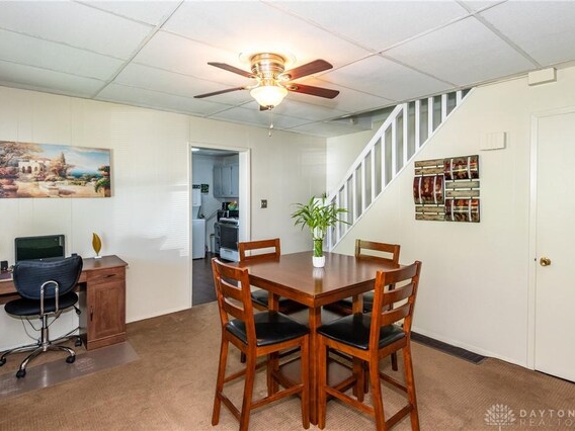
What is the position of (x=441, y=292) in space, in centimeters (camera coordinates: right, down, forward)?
(151, 76, 349)

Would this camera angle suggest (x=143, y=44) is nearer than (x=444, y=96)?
Yes

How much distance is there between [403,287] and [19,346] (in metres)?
3.41

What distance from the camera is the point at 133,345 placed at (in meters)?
3.22

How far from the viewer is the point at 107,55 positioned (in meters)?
2.36

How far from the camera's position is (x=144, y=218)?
386 cm

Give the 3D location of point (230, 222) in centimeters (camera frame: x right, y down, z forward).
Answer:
(-115, 13, 691)

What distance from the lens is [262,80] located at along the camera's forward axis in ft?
7.97

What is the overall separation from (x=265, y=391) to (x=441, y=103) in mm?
3064

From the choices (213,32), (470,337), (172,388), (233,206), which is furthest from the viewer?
(233,206)

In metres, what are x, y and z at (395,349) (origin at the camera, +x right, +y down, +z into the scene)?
(0.62, 0.77, 2.04)

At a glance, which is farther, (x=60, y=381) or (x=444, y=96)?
(x=444, y=96)

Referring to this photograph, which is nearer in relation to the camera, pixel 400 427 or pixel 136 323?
pixel 400 427

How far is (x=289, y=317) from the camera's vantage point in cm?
255

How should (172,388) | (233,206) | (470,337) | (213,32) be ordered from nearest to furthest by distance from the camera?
(213,32) < (172,388) < (470,337) < (233,206)

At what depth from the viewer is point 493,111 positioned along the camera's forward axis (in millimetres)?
3100

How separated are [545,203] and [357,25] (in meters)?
2.08

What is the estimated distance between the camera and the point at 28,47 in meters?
2.22

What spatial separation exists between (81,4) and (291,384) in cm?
248

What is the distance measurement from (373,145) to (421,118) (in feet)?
2.04

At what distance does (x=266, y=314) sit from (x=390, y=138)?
10.4 ft

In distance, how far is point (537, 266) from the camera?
289 centimetres

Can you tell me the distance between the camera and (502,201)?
10.1 ft
